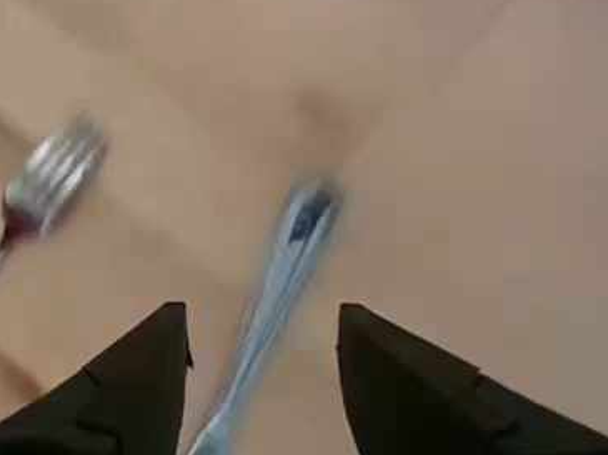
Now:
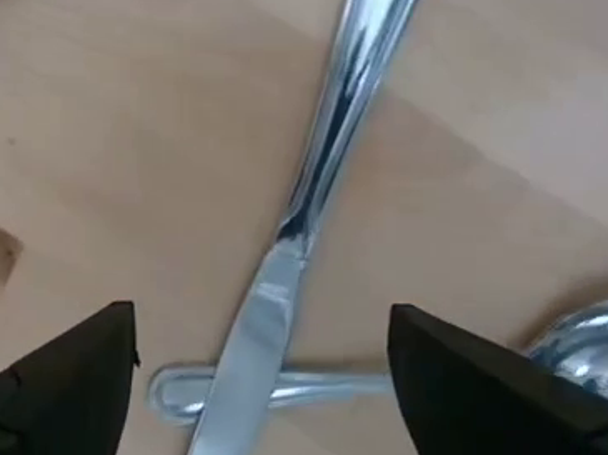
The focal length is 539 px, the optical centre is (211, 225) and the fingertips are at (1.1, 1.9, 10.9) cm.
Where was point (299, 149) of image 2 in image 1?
[230, 355]
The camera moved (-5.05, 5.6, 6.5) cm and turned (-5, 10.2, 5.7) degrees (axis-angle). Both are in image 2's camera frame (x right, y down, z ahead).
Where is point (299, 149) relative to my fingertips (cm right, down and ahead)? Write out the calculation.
Match in image 1: (230, 355)
Lens distortion: small
Without the rotation = (230, 355) rotated by (5, -10.2, -5.7) degrees = (145, 309)
Disparity in y = 309 - 149 = 160 px
Pixels from centre = 309 - 225 = 84 px
Depth = (focal length × move down - pixels from centre × move ahead) / disparity = (539 × 5.6 - 84 × 6.5) / 160 = (3018.4 - 546) / 160 = 2472.4 / 160 = 15.5 cm
Right of the camera = (x - centre x) × depth / focal length = (299 - 211) × 15.5 / 539 = 2.5 cm
Down from the camera = (y - centre y) × depth / focal length = (149 - 225) × 15.5 / 539 = -2.2 cm
Offset = (right, down, depth) - fingertips = (2.5, -2.2, 15.5) - (1.1, 1.9, 10.9) = (1.4, -4.1, 4.6) cm
Is that point where the fingertips would close? no
